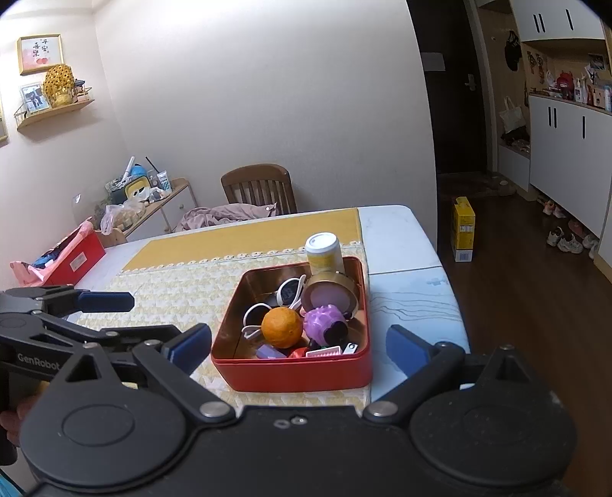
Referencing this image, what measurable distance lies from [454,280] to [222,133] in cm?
146.7

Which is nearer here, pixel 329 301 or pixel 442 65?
pixel 329 301

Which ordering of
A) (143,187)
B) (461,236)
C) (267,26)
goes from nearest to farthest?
1. (267,26)
2. (143,187)
3. (461,236)

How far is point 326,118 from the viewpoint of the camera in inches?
47.50

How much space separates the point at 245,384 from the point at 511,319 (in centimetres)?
135.0

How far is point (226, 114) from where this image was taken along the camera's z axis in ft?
4.080

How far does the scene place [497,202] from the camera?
2050mm

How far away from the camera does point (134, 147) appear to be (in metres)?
1.364

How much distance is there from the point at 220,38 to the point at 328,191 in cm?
97.8

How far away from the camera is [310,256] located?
0.368 m

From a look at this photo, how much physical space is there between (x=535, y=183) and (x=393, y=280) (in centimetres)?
241.3

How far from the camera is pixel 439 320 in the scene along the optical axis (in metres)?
0.355

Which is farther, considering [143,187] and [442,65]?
[442,65]

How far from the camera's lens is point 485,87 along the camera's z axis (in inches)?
79.60

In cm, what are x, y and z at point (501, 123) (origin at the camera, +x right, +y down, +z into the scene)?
(206.4, -141.0, 211.2)

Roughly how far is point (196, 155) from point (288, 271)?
121.6cm

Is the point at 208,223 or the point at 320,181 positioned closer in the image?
the point at 208,223

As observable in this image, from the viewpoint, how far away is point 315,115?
1205mm

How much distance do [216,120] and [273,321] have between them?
1261mm

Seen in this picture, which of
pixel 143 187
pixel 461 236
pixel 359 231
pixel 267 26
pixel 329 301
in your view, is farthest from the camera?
pixel 461 236

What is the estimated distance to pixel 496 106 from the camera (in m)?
2.054

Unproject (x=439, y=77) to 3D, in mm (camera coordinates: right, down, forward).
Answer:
(1378, -1809, 2124)

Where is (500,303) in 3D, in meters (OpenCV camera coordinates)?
(1.032, 0.218, 1.190)
